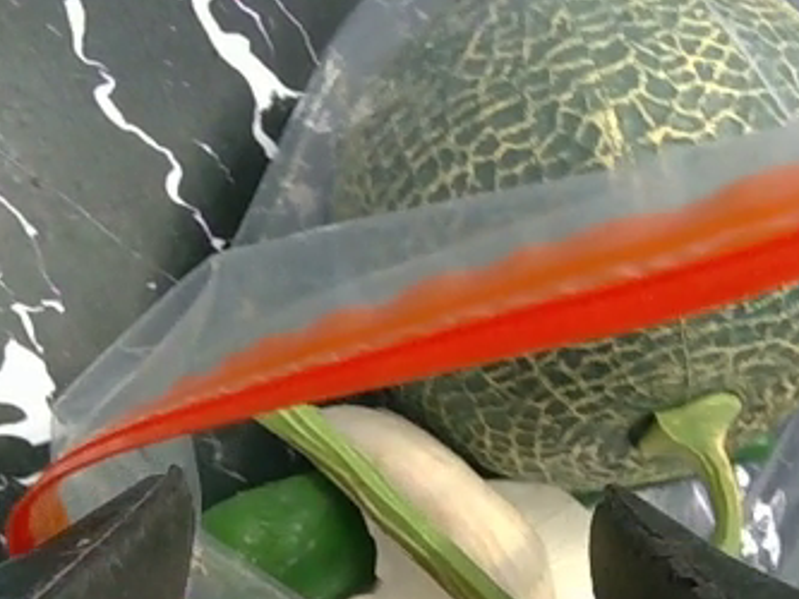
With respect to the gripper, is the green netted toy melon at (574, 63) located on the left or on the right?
right
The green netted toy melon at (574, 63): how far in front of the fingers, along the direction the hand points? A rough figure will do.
3 inches
